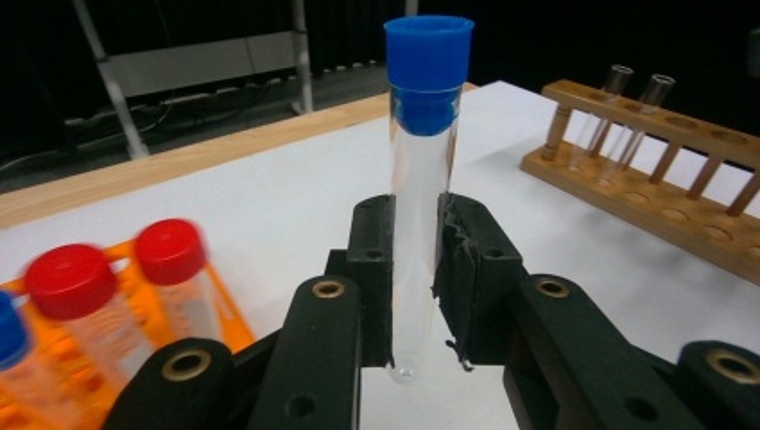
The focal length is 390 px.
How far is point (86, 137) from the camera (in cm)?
166.7
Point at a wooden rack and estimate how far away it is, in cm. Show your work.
Position in the image: (703, 226)
Edge pixels: (633, 222), (685, 116)
Span in pixels = sqrt((685 - 633)**2 + (222 - 116)**2) = 118 px
True span ~ 8.9 cm
Depth = focal length * true span / span in pixels = 390 * 8.9 / 118 = 29.4 cm
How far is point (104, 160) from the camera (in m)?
1.532
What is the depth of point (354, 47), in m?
2.320
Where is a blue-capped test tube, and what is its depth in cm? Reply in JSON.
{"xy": [429, 40], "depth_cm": 5.8}
